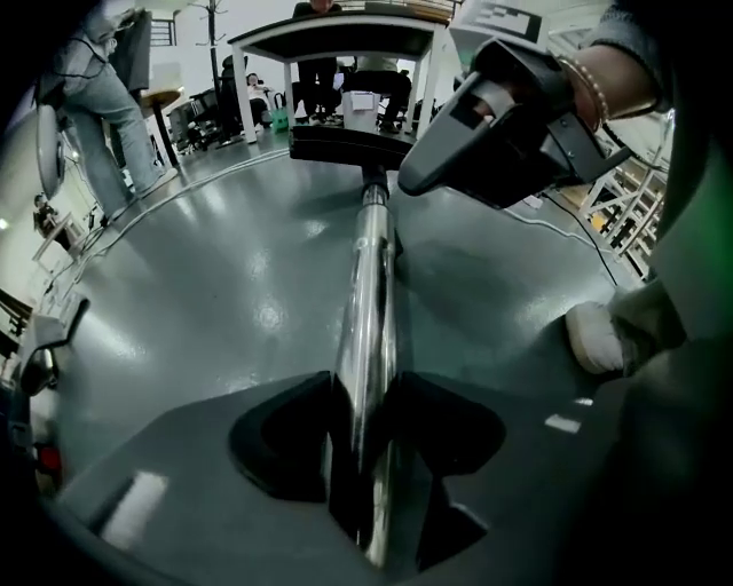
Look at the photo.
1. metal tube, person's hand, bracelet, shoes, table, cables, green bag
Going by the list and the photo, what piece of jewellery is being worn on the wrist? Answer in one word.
Bracelet
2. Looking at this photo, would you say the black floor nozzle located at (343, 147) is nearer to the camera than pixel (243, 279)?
No.
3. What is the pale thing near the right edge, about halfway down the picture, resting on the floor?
A person's shoe
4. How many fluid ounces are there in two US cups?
Two US cups hold 16 US fluid ounces.
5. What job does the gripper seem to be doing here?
Vacuuming the floor
